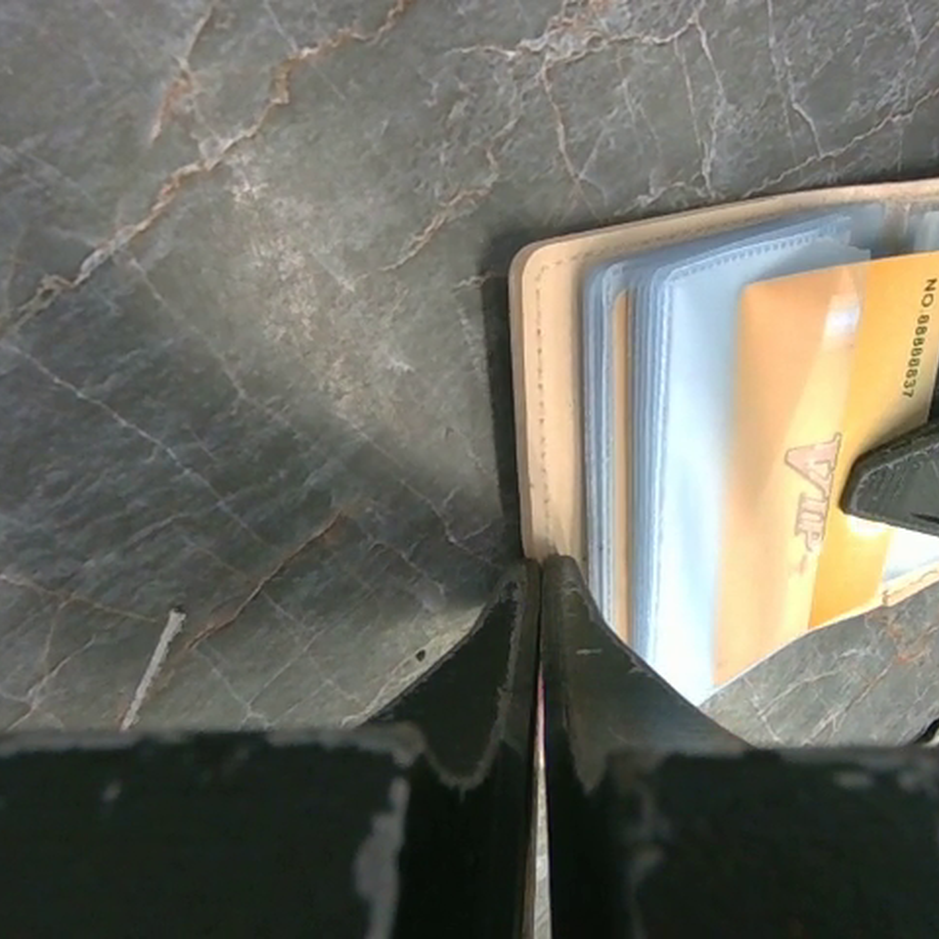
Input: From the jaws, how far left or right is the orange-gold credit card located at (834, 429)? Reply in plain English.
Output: 5.8 cm to the right, more or less.
